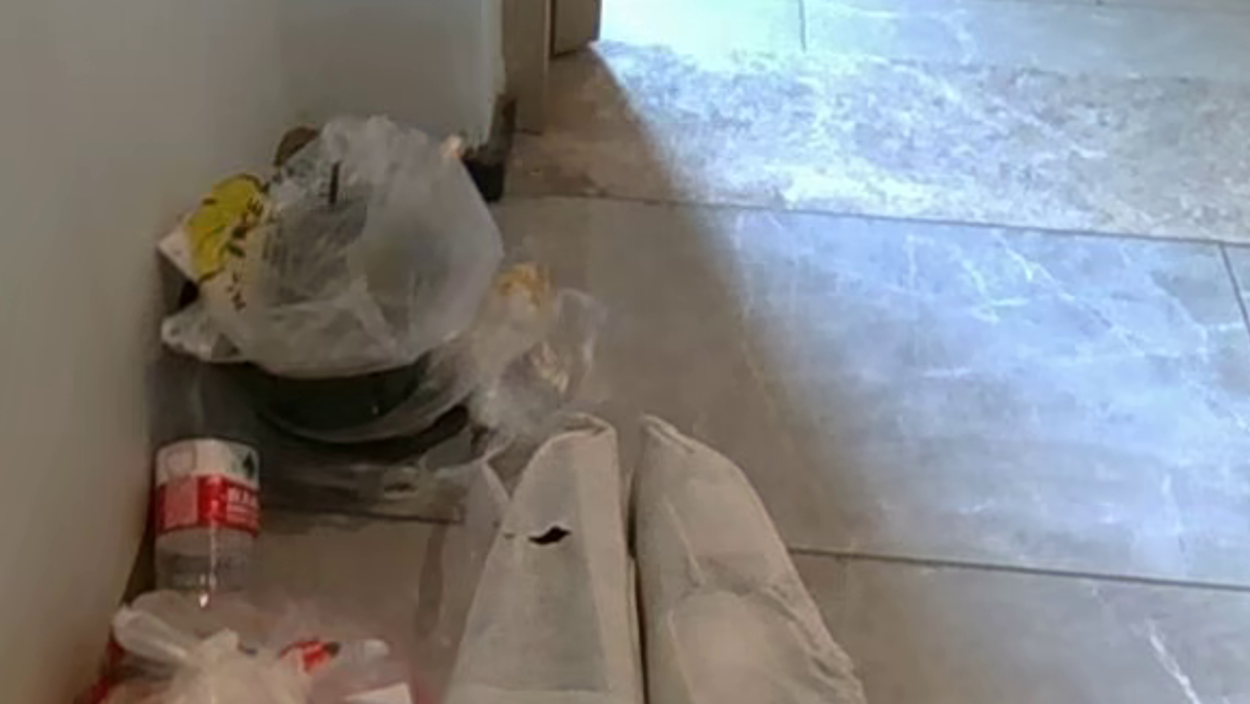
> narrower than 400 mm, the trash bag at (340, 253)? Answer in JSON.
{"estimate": true}
